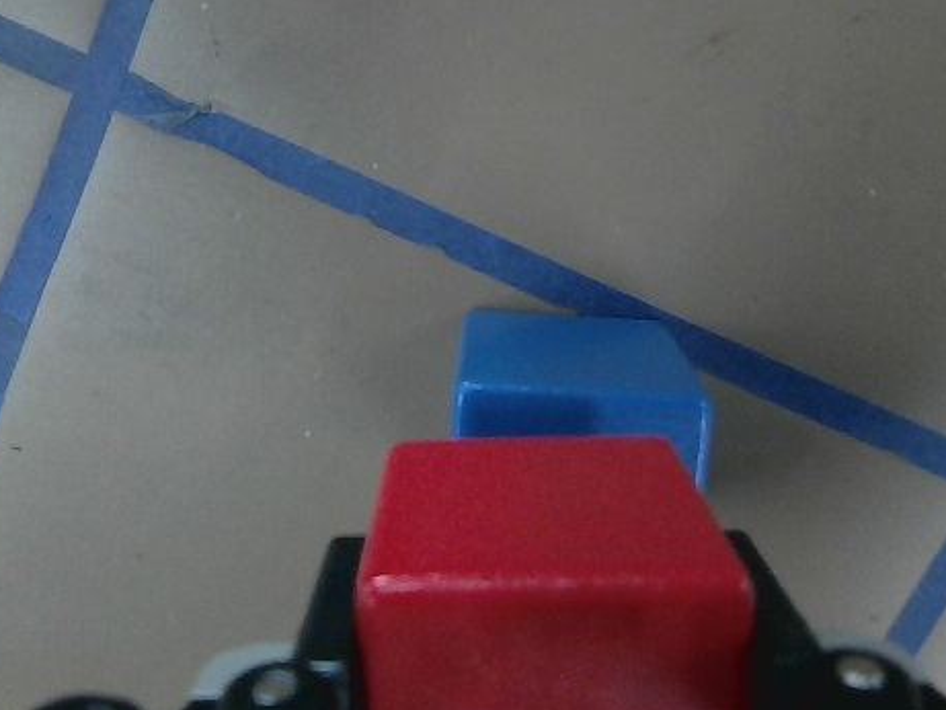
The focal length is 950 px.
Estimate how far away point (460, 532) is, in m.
0.135
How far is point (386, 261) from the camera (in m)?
0.224
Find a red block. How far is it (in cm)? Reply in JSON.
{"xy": [555, 583], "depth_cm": 12.4}
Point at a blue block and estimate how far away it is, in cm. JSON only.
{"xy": [575, 386], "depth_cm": 17.9}
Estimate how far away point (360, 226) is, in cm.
22.3
